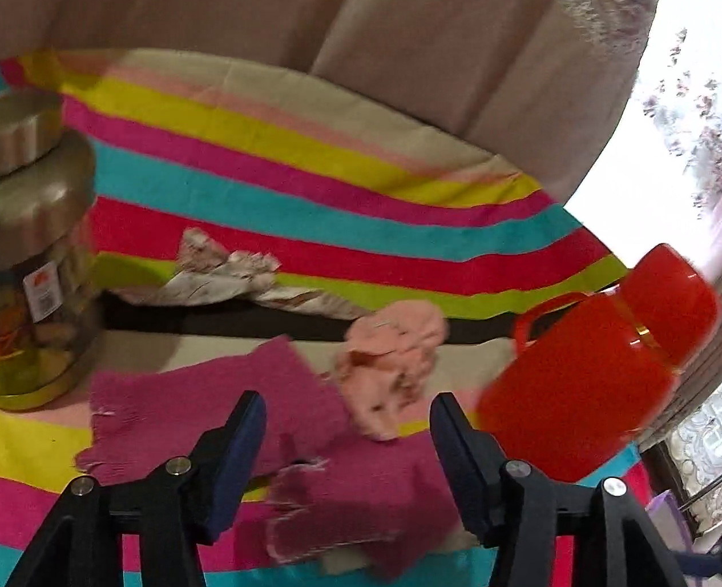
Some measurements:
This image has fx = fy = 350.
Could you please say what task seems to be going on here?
The grippers seem to be handling or tidying the items on the striped fabric, though the exact task isn't clear.
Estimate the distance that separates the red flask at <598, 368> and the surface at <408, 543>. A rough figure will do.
~16 cm
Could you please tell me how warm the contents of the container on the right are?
Sorry, the photo can't show that.
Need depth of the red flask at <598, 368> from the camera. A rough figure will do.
~19 cm
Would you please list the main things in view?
Striped fabric, magenta cloth pieces, crumpled pink item, crumpled pale wrapper-like item, red flask, clear jar with metallic lid, curtains, black grippers.
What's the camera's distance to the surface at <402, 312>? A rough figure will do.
~26 cm
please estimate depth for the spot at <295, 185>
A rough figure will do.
~41 cm
